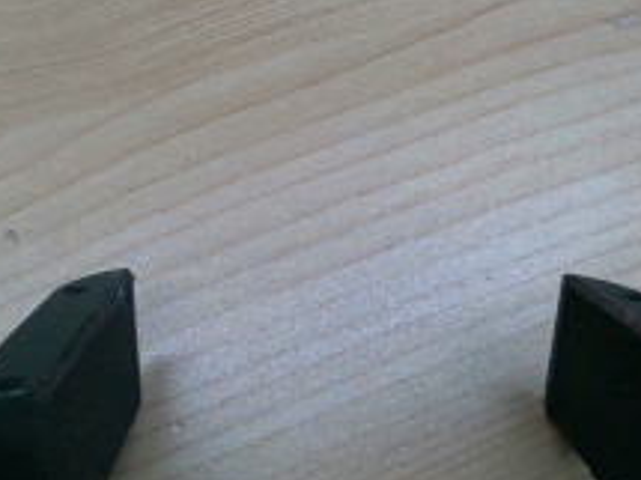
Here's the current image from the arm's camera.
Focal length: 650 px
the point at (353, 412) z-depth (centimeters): 10.6
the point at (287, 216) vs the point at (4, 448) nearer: point at (4, 448)
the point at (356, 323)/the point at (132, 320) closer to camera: point at (132, 320)
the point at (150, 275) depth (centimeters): 11.8
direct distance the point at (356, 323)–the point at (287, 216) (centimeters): 2.6
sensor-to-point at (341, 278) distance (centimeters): 11.9
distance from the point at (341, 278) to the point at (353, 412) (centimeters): 2.5
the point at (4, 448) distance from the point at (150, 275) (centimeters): 5.9
